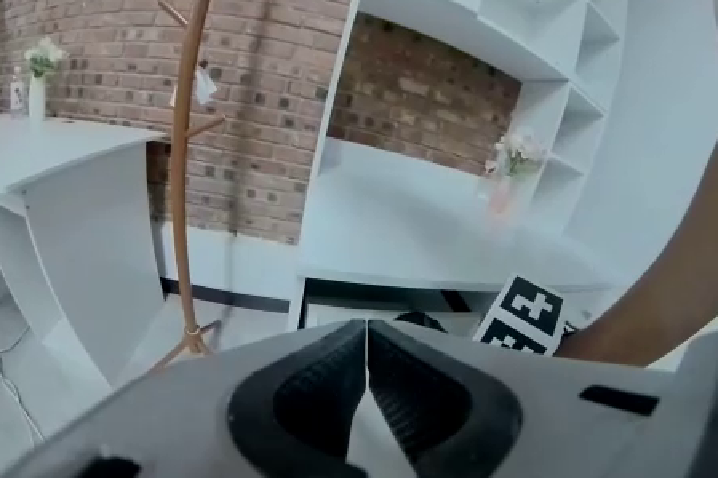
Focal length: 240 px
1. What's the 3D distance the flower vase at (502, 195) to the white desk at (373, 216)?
21.7 inches
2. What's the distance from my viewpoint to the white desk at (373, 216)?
17.8 inches
